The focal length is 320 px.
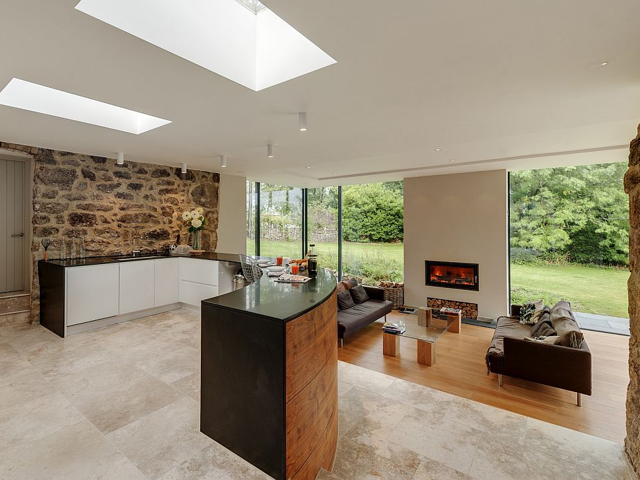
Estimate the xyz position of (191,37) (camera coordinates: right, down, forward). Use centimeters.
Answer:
(-76, -119, 183)

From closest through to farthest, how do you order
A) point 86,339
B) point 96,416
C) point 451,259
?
1. point 96,416
2. point 86,339
3. point 451,259

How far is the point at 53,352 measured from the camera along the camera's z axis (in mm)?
3168

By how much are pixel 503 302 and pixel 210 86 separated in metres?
5.87

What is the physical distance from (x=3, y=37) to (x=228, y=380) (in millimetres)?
2150

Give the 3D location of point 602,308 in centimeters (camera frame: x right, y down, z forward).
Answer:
(484, 119, 591)

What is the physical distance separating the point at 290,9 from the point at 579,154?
4879 millimetres

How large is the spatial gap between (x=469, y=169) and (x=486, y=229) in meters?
1.13

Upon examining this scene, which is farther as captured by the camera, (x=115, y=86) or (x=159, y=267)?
(x=159, y=267)

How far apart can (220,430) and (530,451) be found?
204 cm

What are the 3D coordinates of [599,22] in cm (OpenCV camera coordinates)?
(131, -103, 161)

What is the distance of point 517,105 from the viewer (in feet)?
8.93

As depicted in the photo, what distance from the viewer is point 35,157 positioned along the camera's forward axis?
3891mm

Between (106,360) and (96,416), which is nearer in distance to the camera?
(96,416)

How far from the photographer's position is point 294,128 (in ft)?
10.7

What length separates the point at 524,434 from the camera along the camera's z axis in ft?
8.04

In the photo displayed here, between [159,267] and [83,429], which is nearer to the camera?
[83,429]

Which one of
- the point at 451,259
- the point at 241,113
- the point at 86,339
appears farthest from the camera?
the point at 451,259

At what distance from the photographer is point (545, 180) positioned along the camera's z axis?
6.06 meters

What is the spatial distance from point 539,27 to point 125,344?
14.5 ft

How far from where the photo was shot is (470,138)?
3.74 m

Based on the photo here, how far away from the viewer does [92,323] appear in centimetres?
393

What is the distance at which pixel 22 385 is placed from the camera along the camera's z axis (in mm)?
2491
